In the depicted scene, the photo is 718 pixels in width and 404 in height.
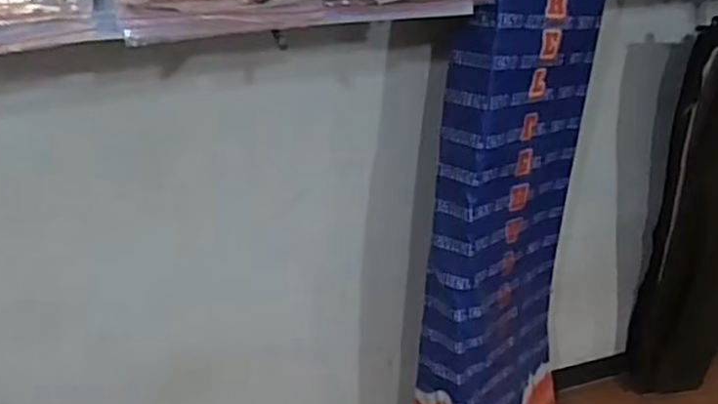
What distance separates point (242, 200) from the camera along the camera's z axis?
5.256ft

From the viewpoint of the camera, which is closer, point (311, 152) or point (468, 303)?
point (468, 303)

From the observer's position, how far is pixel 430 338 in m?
1.493

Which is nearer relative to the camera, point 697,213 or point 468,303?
point 468,303

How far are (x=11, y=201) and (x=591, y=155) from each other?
132.1 centimetres

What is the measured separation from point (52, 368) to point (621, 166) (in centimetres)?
141.7

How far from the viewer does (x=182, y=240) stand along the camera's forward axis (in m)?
1.587

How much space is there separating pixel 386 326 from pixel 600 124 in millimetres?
750

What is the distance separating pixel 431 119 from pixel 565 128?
299 millimetres

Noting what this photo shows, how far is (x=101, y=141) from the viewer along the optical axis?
1.464 metres

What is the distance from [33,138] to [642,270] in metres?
1.489

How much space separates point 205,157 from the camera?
5.031ft

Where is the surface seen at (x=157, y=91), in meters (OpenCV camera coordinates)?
(-0.391, -0.216, 1.451)

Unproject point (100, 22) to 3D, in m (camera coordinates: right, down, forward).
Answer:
(-0.368, -0.256, 1.076)

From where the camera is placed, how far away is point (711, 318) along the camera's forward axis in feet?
5.785

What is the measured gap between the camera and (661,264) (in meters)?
1.758

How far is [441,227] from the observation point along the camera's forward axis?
141.5 cm

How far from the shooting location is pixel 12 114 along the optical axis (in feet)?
4.564

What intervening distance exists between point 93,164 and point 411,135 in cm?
66.4

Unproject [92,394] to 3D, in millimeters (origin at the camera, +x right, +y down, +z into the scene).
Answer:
(-587, 431, 1609)

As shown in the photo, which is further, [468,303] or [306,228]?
[306,228]
